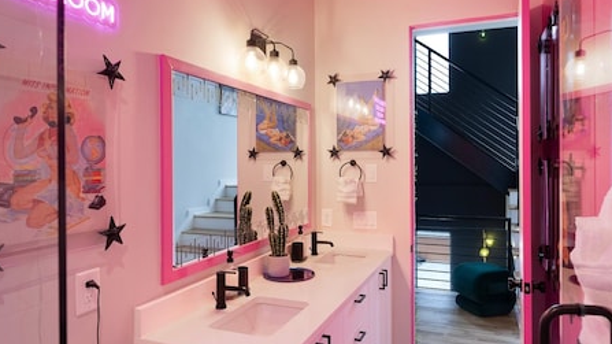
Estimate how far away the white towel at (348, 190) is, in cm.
284.0
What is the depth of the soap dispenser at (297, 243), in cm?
246.1
